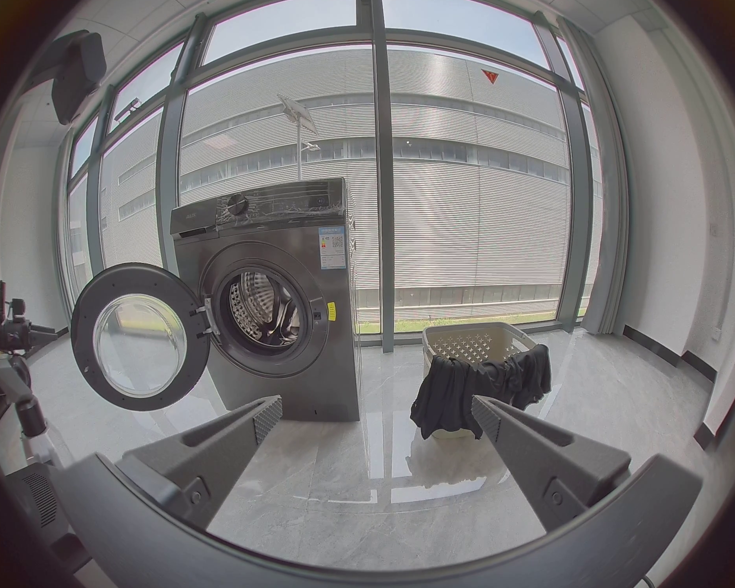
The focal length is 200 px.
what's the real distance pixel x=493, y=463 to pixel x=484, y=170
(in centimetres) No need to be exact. 144 cm
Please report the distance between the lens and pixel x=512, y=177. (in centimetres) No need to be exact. 102 cm
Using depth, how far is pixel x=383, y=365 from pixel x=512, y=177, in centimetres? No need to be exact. 141 cm
